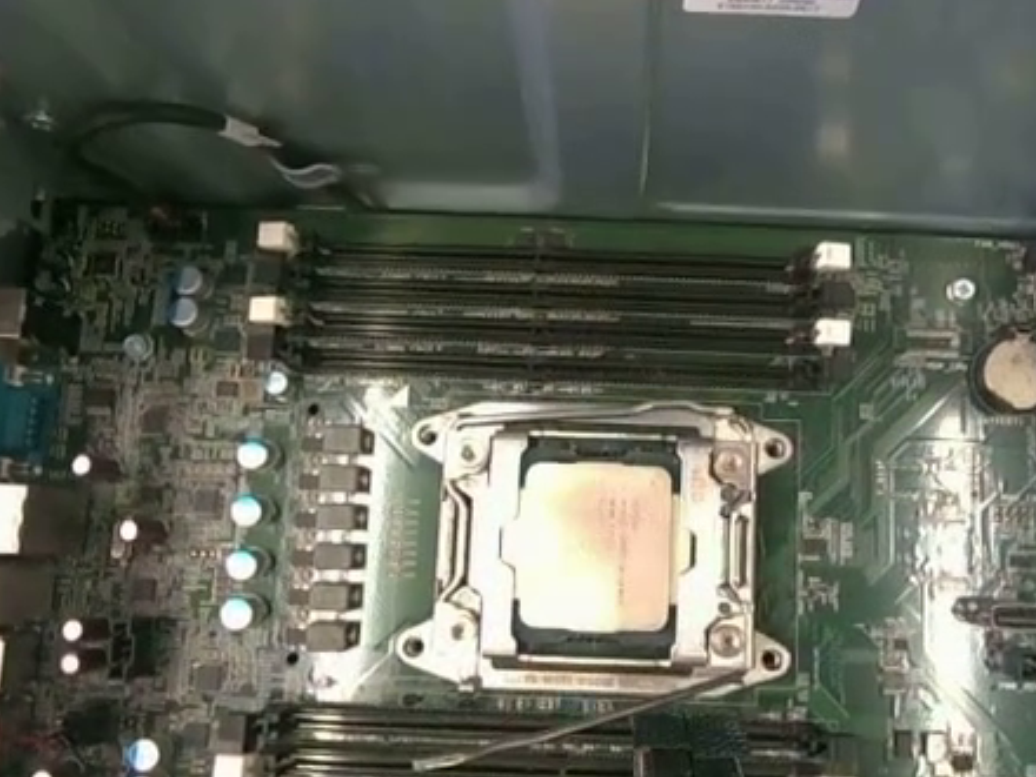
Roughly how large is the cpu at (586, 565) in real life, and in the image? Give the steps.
True span ≈ 4.5 cm
Endpoints: (583, 631), (593, 459)
Span in pixels = √((593 − 583)² + (631 − 459)²) = 172 px
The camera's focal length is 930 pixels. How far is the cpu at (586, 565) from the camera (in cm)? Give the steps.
Depth = focal length × true span / span in pixels = 930 × 4.5 / 172 = 24.3 cm
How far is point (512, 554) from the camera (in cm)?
24.7
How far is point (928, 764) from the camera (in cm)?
24.6
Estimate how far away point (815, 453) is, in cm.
25.9
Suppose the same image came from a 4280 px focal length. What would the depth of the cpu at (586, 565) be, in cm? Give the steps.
Depth = focal length × true span / span in pixels = 4280 × 4.5 / 172 = 112.0 cm
